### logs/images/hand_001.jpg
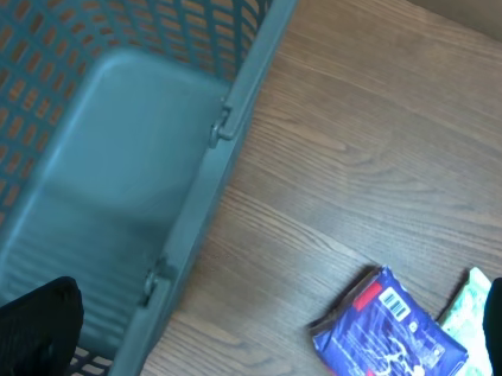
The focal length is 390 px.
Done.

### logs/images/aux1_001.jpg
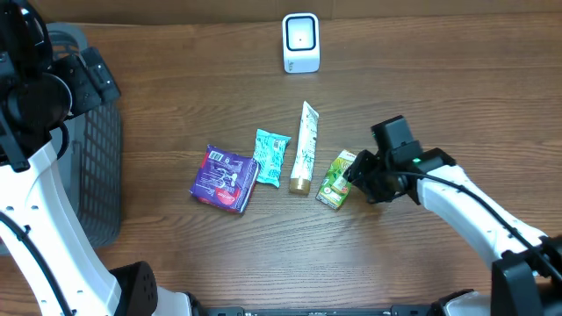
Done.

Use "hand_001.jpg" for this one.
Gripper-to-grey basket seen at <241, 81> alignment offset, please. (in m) 0.022 left; 0.013 up
